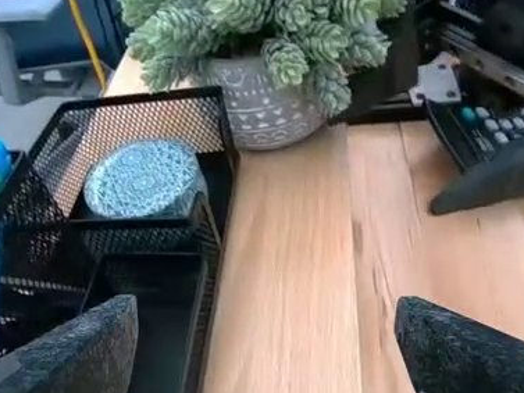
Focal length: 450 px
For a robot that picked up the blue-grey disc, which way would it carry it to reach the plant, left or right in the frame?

right

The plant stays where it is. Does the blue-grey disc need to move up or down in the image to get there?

up

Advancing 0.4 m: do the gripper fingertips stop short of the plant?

nope

